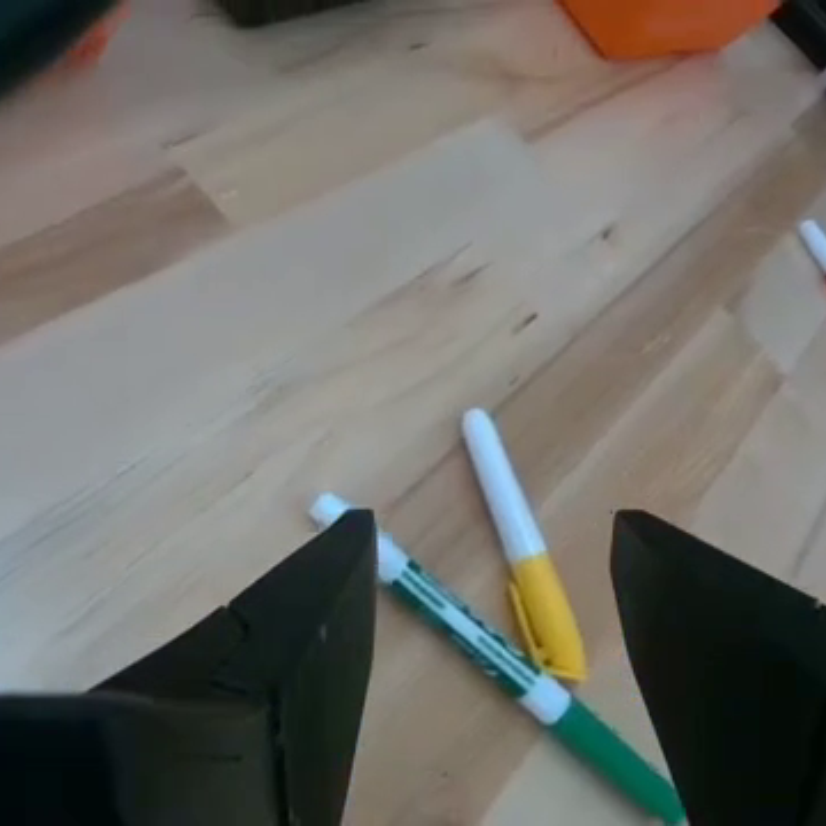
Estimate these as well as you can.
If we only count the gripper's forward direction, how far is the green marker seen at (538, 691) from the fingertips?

Around 7.0 centimetres to go.

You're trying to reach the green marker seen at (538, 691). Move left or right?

Right, no doubt.

